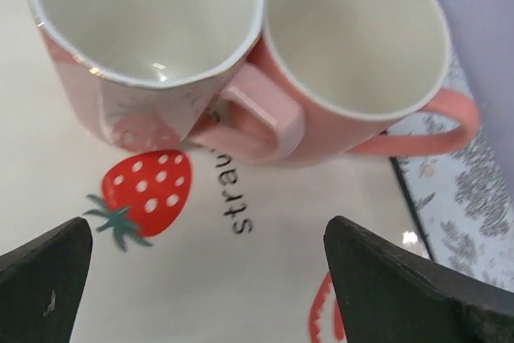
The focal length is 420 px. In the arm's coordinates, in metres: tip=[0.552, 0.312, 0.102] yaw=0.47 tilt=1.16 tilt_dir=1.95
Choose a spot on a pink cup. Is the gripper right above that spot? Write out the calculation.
Pink cup: at (354, 23)
Spot straight below the gripper: (176, 251)
Error right in the picture ≈ 0.076 m
Error up in the picture ≈ 0.104 m
Picture right, in the arm's axes = (cos(yaw), sin(yaw)) = (cos(0.47), sin(0.47)) = (0.892, 0.453)
Picture up, in the arm's axes = (-sin(yaw), cos(yaw)) = (-0.453, 0.892)
Move = error right · picture right + error up · picture up = 0.076 · (0.892, 0.453) + 0.104 · (-0.453, 0.892) = (0.021, 0.127) m
Goal = tip + move = (0.552, 0.312) + (0.021, 0.127) = (0.573, 0.439) m
Length of the move = √(0.021² + 0.127²) = 0.129 m
Lined up (within 0.02 m)? 0.129 ≥ 0.02, so no
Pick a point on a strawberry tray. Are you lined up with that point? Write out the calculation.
Strawberry tray: at (6, 228)
Spot straight below the gripper: (176, 251)
Error right in the picture ≈ -0.090 m
Error up in the picture ≈ 0.011 m
Picture right, in the arm's axes = (cos(yaw), sin(yaw)) = (cos(0.47), sin(0.47)) = (0.892, 0.453)
Picture up, in the arm's axes = (-sin(yaw), cos(yaw)) = (-0.453, 0.892)
Move = error right · picture right + error up · picture up = -0.090 · (0.892, 0.453) + 0.011 · (-0.453, 0.892) = (-0.085, -0.031) m
Goal = tip + move = (0.552, 0.312) + (-0.085, -0.031) = (0.467, 0.281) m
Length of the move = √((-0.085)² + (-0.031)²) = 0.090 m
Lined up (within 0.02 m)? 0.090 ≥ 0.02, so no
